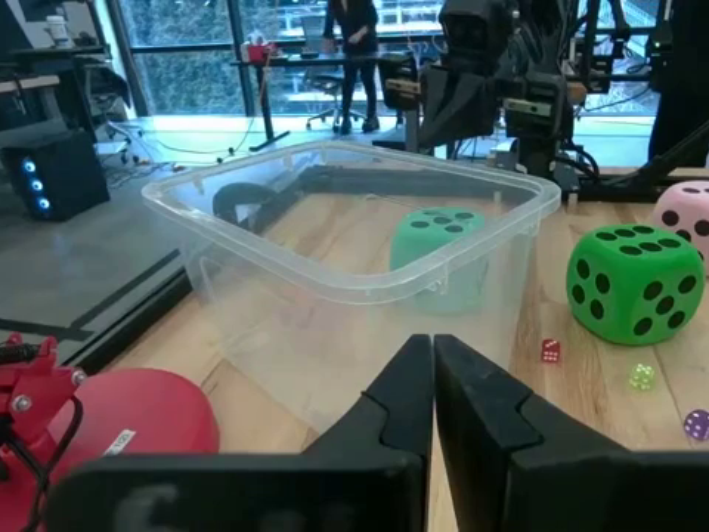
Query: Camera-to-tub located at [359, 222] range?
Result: It's about 0.45 m away.
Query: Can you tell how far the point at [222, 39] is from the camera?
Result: That's 4.67 m.
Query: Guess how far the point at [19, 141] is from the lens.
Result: Close to 3.27 m.
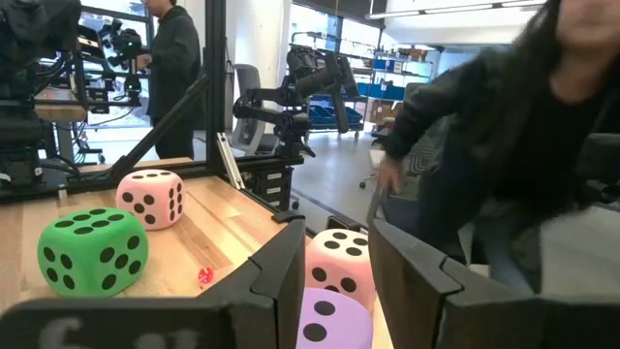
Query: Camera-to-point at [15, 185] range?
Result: It's about 0.55 m away.
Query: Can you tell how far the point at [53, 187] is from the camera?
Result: That's 0.57 m.
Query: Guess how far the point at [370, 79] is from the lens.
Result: Close to 4.90 m.
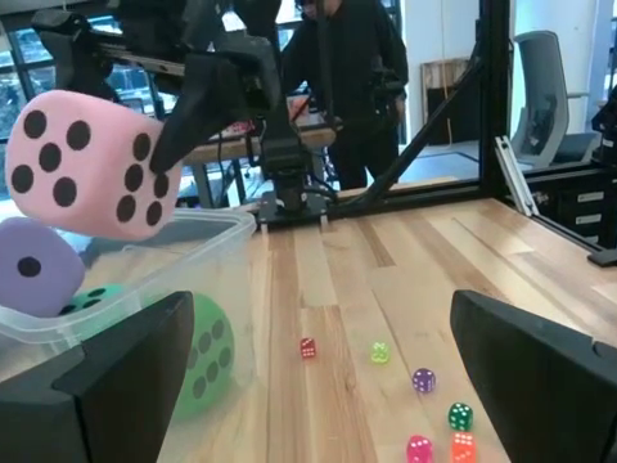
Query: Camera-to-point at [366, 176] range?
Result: It's about 2.25 m away.
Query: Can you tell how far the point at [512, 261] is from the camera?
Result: That's 0.53 m.
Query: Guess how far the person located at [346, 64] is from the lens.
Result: Close to 1.98 m.
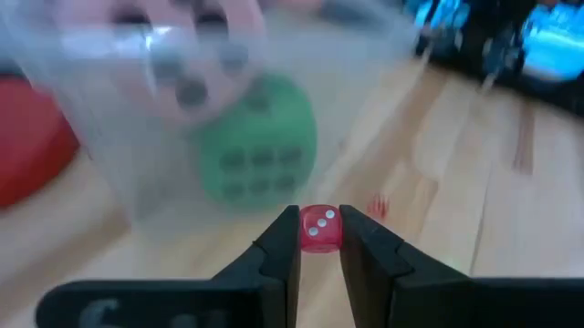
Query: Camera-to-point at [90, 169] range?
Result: It's about 0.26 m away.
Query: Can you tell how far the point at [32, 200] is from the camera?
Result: That's 0.23 m.
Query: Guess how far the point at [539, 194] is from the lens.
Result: Close to 0.34 m.
